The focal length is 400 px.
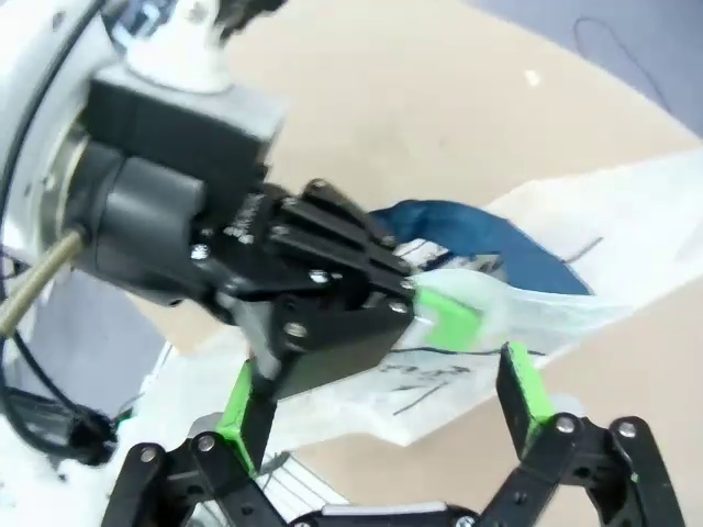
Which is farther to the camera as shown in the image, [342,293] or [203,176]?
[342,293]

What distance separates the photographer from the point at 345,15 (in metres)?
0.491

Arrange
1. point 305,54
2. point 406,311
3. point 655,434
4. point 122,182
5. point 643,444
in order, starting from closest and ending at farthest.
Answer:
1. point 643,444
2. point 122,182
3. point 406,311
4. point 655,434
5. point 305,54

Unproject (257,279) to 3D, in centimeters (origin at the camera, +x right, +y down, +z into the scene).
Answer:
(-3.0, 0.3, 12.4)

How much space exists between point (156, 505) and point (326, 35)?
57.5 cm

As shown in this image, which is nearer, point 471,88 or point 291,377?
point 291,377

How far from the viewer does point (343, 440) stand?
445 mm

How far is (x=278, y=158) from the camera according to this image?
1.649 ft

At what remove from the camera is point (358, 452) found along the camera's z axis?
0.440 meters

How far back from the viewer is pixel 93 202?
0.107m

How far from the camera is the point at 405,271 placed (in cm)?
16.5

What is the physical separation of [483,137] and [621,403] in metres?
0.348

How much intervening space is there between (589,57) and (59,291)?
121.54 inches

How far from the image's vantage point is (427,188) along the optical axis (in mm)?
444

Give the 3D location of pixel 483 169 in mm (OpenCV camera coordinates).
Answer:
(150, -116, 427)

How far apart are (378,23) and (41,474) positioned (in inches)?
31.69

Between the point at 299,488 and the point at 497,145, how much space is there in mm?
607

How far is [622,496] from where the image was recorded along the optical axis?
0.236ft

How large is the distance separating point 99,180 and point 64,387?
2726 mm

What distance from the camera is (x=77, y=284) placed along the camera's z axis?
6.603 ft

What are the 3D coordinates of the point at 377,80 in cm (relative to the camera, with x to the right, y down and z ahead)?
(3.2, -24.5, 47.2)

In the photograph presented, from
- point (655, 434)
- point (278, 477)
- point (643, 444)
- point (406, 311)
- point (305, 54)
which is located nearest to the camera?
point (643, 444)
